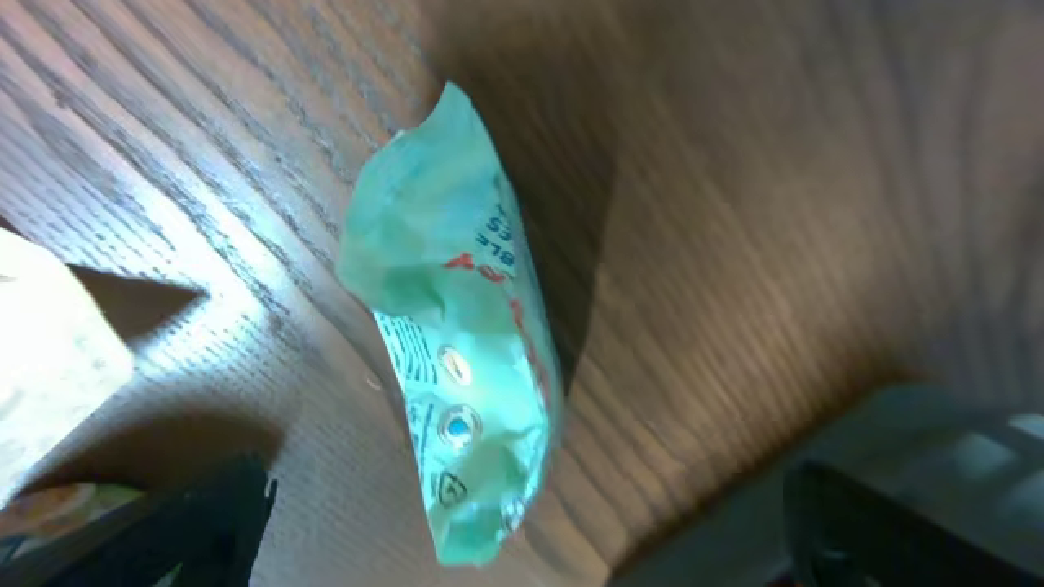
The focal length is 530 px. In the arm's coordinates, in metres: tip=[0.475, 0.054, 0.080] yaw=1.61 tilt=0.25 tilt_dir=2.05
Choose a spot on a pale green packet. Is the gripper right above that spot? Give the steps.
Pale green packet: at (457, 375)
Spot straight below the gripper: (485, 373)
Gap right in the image ≈ -0.005 m
Gap up in the image ≈ -0.008 m
Image right, in the arm's axes = (cos(yaw), sin(yaw)) = (cos(1.61), sin(1.61)) = (-0.039, 0.999)
Image up, in the arm's axes = (-sin(yaw), cos(yaw)) = (-0.999, -0.039)
Move = gap right × image right + gap up × image up = -0.005 × (-0.039, 0.999) + (-0.008) × (-0.999, -0.039) = (0.008, -0.005) m
Target = tip + move = (0.475, 0.054) + (0.008, -0.005) = (0.483, 0.049) m
Length of the move = √(0.008² + (-0.005)²) = 0.009 m
Lined up (within 0.02 m)? 0.009 < 0.02, so yes
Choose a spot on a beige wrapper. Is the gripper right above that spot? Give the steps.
Beige wrapper: at (51, 375)
Spot straight below the gripper: (485, 373)
Gap right in the image ≈ -0.112 m
Gap up in the image ≈ -0.006 m
Image right, in the arm's axes = (cos(yaw), sin(yaw)) = (cos(1.61), sin(1.61)) = (-0.039, 0.999)
Image up, in the arm's axes = (-sin(yaw), cos(yaw)) = (-0.999, -0.039)
Move = gap right × image right + gap up × image up = -0.112 × (-0.039, 0.999) + (-0.006) × (-0.999, -0.039) = (0.010, -0.112) m
Target = tip + move = (0.475, 0.054) + (0.010, -0.112) = (0.485, -0.058) m
Length of the move = √(0.010² + (-0.112)²) = 0.112 m
Lined up (within 0.02 m)? 0.112 ≥ 0.02, so no
